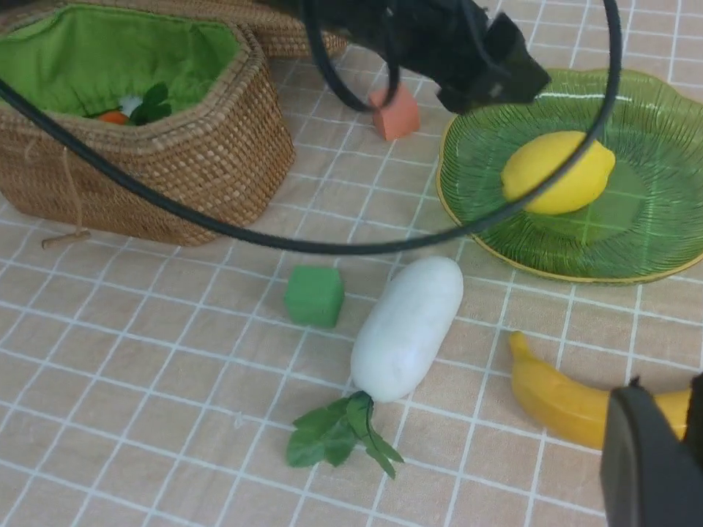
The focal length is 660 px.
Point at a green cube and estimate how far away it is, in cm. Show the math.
Pixel: (314, 297)
Opposite edges: (310, 325), (317, 267)
Span in the image = √((317 - 310)² + (325 - 267)²) = 58 px
Physical span ≈ 4.5 cm
Depth = focal length · physical span / span in the image = 660 · 4.5 / 58 = 51.2 cm
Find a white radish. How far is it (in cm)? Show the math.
Pixel: (398, 341)
Opposite edges: (371, 397), (441, 257)
Span in the image = √((441 - 371)² + (397 - 257)²) = 157 px
Physical span ≈ 11.7 cm
Depth = focal length · physical span / span in the image = 660 · 11.7 / 157 = 49.2 cm
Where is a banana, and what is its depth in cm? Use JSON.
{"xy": [567, 405], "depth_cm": 42.9}
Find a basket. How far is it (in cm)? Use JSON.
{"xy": [209, 156], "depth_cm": 50.7}
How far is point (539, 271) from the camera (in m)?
0.49
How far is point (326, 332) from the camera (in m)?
0.52
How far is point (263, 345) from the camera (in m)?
0.52
